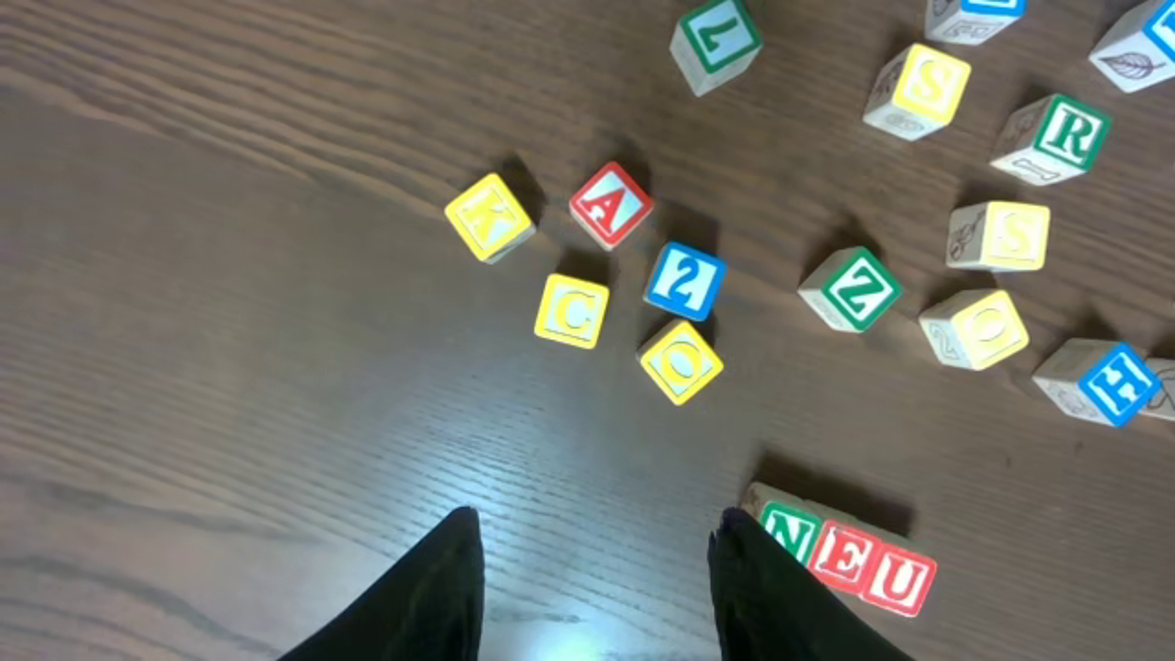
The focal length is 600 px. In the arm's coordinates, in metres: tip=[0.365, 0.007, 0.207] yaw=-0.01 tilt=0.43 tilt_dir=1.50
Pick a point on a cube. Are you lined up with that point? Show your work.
Cube: pixel (610, 204)
Going straight down, the gripper lands at: (577, 384)
Gap right in the picture: about 0.014 m
Gap up in the picture: about 0.088 m
Picture right, in the arm's axes = (cos(yaw), sin(yaw)) = (cos(-0.01), sin(-0.01)) = (1.000, -0.010)
Picture up, in the arm's axes = (-sin(yaw), cos(yaw)) = (0.010, 1.000)
Move = gap right * picture right + gap up * picture up = 0.014 * (1.000, -0.010) + 0.088 * (0.010, 1.000) = (0.015, 0.088) m
Goal = tip + move = (0.365, 0.007) + (0.015, 0.088) = (0.380, 0.095) m
Distance to move = sqrt(0.015^2 + 0.088^2) = 0.089 m
Lined up (within 0.02 m)? 0.089 >= 0.02, so no
